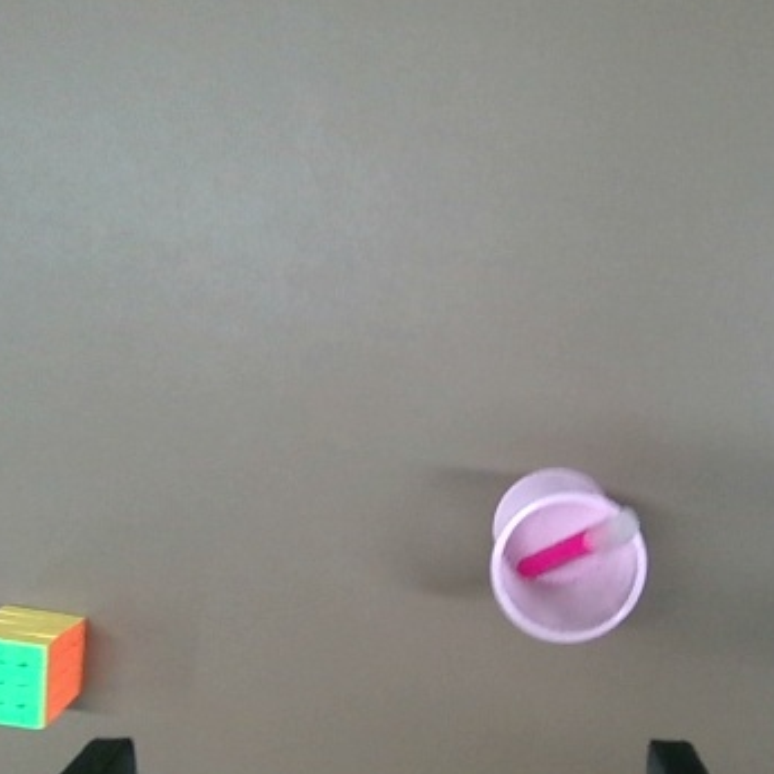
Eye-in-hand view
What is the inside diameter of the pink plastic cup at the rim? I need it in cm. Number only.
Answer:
8.3
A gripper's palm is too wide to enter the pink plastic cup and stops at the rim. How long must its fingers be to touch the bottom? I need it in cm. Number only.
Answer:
9.1
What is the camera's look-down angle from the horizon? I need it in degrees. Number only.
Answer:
83
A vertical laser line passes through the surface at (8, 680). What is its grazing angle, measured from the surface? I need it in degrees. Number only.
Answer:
90
